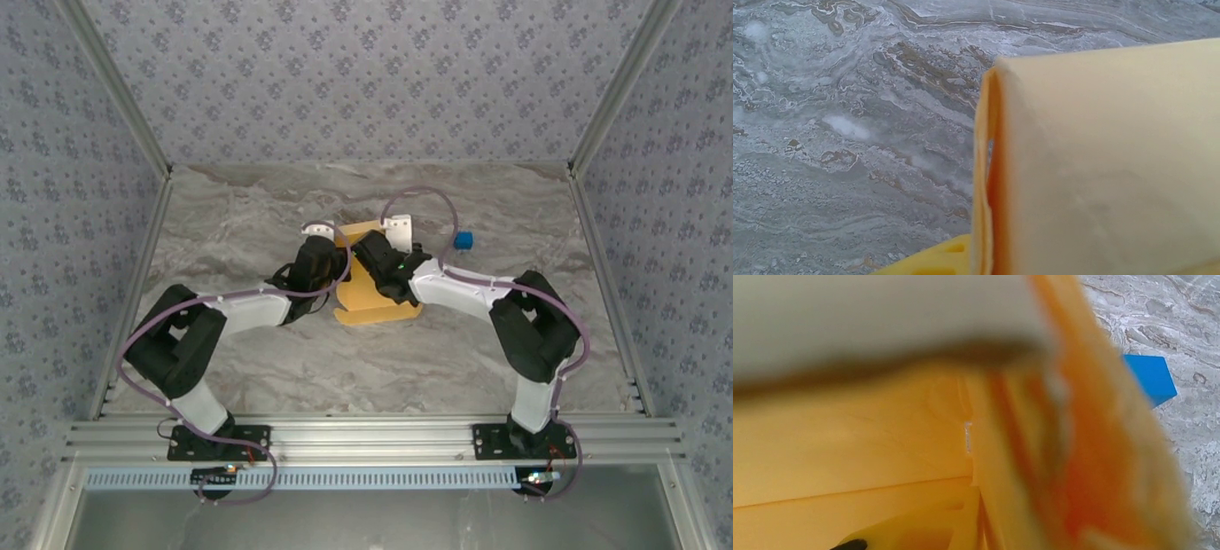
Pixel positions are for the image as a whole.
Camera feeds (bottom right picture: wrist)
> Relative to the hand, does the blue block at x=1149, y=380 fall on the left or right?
right
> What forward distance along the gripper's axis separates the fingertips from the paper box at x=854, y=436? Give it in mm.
42
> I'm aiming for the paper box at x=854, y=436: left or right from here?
left
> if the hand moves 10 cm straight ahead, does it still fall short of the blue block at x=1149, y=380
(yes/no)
Yes
